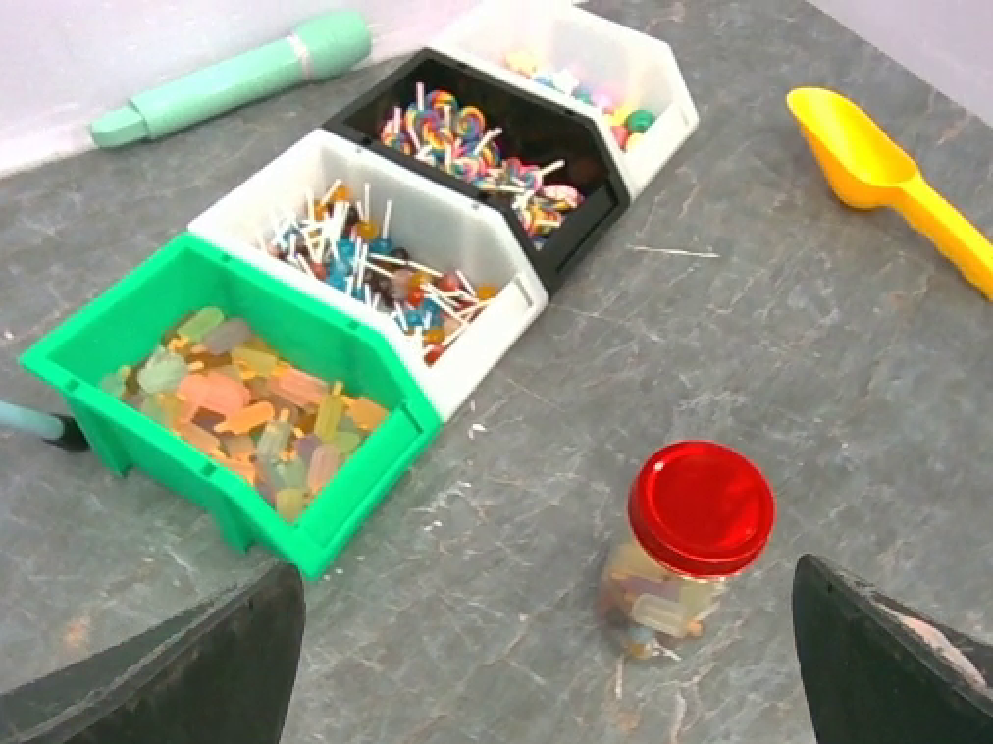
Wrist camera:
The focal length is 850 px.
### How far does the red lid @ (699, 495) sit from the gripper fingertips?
about 23.1 centimeters

